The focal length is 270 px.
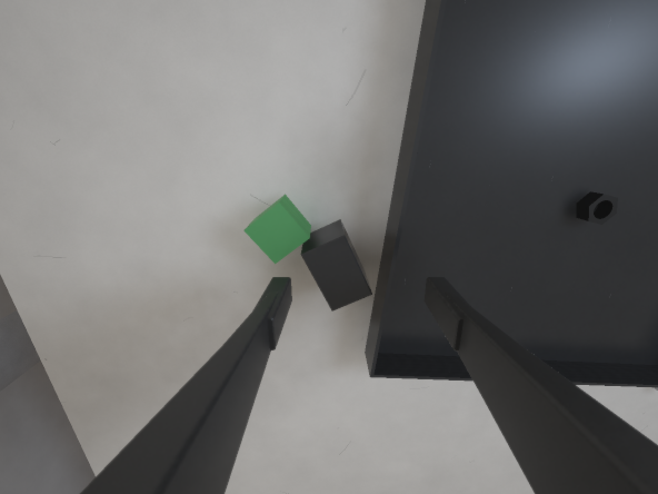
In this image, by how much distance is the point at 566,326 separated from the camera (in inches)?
8.85

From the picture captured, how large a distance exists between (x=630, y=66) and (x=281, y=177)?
223 mm

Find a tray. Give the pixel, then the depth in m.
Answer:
[522,167], 0.177 m

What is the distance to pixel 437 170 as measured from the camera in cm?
17.7

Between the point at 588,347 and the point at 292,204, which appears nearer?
the point at 292,204

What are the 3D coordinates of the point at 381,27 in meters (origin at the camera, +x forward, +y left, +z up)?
(0.151, -0.030, 0.123)

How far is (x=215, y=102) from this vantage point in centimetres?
16.3

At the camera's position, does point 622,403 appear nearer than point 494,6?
No

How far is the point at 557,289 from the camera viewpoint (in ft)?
0.694

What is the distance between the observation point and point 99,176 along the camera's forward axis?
0.579 feet

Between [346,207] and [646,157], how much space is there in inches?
8.11

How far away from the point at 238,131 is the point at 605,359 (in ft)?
1.179

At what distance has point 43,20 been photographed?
0.485 ft

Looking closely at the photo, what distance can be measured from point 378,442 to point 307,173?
26.9 cm

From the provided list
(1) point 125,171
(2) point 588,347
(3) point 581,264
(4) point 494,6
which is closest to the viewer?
(4) point 494,6

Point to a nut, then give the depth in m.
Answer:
[601, 209], 0.185 m

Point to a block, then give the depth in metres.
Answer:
(336,266), 0.163 metres

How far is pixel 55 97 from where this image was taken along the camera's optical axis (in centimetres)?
16.1

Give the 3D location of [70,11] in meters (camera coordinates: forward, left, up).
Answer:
(0.147, 0.135, 0.123)

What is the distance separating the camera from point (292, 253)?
0.198 metres
